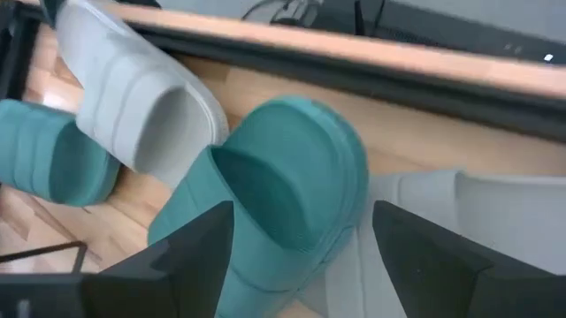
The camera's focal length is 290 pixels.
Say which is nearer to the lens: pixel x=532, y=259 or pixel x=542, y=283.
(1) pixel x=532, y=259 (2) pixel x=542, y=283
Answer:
(2) pixel x=542, y=283
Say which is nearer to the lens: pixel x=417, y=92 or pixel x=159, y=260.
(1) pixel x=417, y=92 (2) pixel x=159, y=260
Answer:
(2) pixel x=159, y=260
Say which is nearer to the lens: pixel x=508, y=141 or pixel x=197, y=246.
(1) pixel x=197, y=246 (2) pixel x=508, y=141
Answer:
(1) pixel x=197, y=246
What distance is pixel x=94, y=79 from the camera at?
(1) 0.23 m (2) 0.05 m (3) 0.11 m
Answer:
(1) 0.23 m
